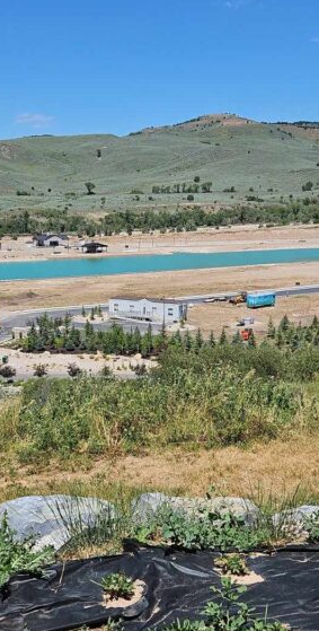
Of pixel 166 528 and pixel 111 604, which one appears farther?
pixel 166 528

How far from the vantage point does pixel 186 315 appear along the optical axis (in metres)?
39.6

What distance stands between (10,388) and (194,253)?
48.9 m

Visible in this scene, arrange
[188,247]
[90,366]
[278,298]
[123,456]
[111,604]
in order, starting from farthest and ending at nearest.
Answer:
[188,247], [278,298], [90,366], [123,456], [111,604]

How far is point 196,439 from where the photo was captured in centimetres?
872

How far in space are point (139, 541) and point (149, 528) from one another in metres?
0.28

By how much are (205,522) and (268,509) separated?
0.64 metres

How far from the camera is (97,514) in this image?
555 centimetres

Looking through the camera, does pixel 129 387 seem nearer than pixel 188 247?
Yes

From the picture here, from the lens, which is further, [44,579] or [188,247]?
[188,247]

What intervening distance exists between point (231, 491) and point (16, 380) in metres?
21.9

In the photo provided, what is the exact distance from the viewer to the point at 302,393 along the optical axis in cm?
1118

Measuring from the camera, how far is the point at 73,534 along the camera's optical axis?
5.32 metres

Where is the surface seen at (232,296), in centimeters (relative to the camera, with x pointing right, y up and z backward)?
(491, 124, -4696)

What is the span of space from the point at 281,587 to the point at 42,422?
542cm

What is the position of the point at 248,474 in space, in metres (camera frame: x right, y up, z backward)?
(0.94, -1.68, -7.27)

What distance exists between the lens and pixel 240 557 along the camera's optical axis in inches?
184

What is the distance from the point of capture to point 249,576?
4560 mm

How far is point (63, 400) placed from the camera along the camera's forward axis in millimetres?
10847

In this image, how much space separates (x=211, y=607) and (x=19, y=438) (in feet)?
18.2

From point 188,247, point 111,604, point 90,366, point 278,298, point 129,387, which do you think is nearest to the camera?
point 111,604

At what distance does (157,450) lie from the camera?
328 inches

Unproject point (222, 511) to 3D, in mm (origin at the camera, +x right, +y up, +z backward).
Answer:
(530, -1653, -5787)
